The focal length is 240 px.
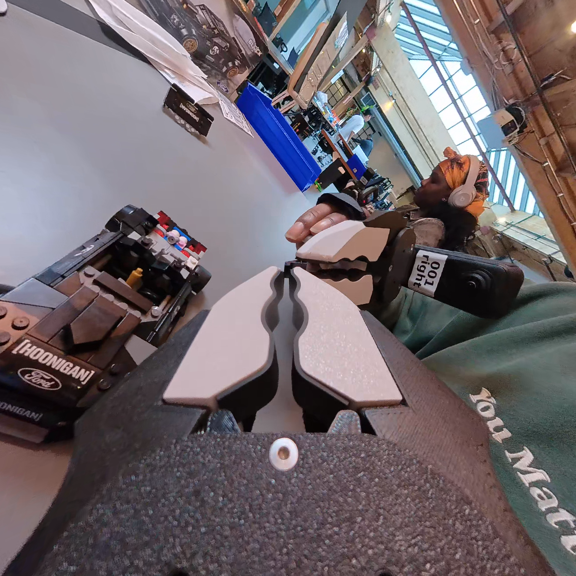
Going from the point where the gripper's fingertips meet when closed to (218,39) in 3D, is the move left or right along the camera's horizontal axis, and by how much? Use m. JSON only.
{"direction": "left", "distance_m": 0.135}

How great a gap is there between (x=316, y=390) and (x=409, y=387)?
2.6cm

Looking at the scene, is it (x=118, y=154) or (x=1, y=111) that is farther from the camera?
(x=118, y=154)

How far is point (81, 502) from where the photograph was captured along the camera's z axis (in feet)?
0.148

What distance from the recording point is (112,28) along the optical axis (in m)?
0.317

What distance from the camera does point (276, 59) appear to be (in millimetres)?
2836

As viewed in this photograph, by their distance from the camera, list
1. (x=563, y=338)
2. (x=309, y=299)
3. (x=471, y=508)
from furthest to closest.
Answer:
(x=563, y=338) → (x=309, y=299) → (x=471, y=508)

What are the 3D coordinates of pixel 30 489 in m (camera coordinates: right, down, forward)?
(-0.106, 0.083, 0.099)

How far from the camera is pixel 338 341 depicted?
81mm

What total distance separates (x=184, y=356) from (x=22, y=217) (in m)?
0.160

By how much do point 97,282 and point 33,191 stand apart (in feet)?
0.293

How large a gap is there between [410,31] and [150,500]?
287.80 inches

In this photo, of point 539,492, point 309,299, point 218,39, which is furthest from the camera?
point 218,39

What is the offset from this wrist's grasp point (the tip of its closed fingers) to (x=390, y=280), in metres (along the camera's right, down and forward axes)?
(0.094, 0.003, 0.075)

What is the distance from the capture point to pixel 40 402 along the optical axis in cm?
10.1

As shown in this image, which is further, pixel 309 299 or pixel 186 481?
pixel 309 299

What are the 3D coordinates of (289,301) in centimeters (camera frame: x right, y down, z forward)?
(0.2, 1.9, 33.3)

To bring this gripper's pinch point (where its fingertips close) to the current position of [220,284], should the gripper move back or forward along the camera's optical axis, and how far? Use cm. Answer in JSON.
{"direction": "forward", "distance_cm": 10.2}

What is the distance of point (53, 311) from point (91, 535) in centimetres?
10.6

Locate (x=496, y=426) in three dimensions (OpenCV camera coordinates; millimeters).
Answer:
(169, 112, 197)

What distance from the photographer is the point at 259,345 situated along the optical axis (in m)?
0.079

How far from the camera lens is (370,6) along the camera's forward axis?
4.930m

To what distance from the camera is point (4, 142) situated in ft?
0.521

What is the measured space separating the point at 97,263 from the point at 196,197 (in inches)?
6.62

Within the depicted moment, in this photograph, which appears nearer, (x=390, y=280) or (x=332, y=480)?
(x=332, y=480)

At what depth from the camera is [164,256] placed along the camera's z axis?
17.4 centimetres

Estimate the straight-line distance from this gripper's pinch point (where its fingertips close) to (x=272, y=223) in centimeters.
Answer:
29.8
